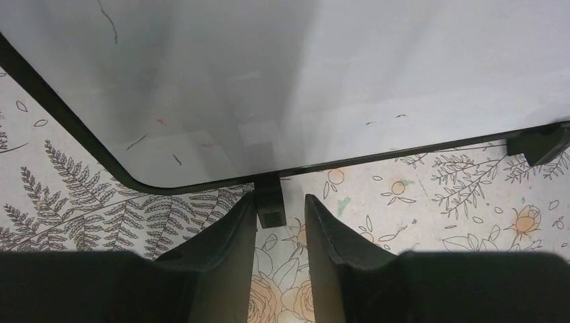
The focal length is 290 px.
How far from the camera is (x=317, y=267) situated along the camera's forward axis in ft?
0.32

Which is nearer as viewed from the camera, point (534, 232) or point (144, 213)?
point (144, 213)

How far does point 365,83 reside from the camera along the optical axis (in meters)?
0.10

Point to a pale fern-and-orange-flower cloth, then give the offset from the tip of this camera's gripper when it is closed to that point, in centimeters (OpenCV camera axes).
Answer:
(417, 202), offset (8.1, 0.4, 2.5)

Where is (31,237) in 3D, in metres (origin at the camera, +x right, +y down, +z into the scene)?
(-0.132, 0.038, 0.149)

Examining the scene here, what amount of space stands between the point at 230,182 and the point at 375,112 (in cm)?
7.2

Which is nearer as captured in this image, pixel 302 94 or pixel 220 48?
pixel 220 48

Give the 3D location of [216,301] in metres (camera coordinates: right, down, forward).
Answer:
(-0.015, 0.029, 0.062)

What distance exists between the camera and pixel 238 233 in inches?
3.67

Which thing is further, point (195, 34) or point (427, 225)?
point (427, 225)

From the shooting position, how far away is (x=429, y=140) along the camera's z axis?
13.8cm

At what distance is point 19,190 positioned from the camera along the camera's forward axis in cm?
14.8

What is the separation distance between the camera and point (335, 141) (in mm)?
124

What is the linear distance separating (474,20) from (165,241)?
6.51 inches

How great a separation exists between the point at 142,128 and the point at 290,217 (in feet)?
0.31

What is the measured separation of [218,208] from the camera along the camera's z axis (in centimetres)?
16.0

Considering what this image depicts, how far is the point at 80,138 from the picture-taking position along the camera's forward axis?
0.10 metres

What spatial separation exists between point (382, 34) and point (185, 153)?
79mm
